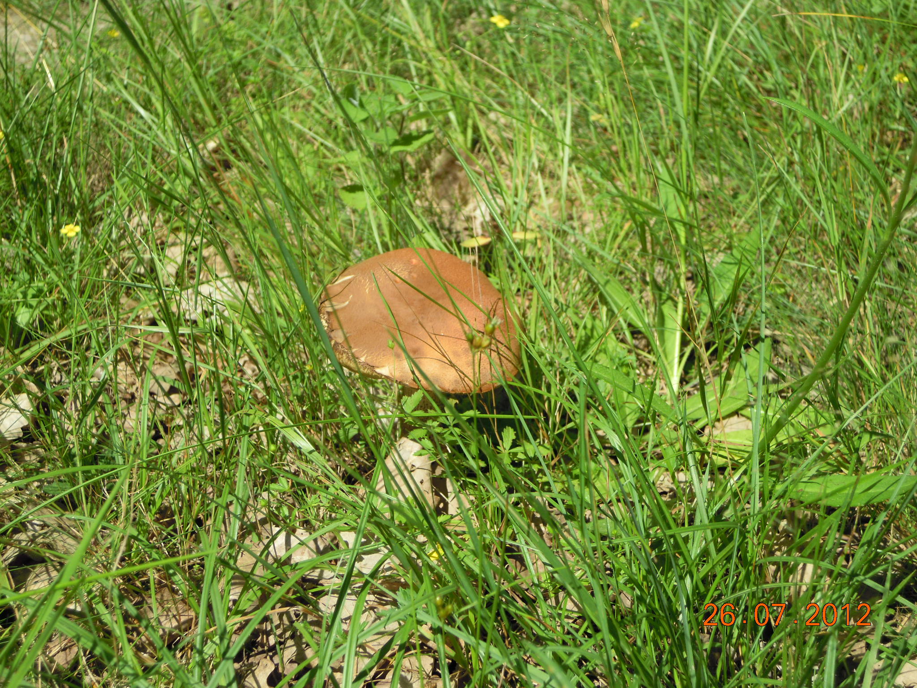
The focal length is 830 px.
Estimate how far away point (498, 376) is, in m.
0.72
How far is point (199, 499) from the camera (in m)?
0.71
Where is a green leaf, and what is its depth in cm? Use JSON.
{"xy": [840, 140], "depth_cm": 51.4}
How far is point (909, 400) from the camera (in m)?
0.70
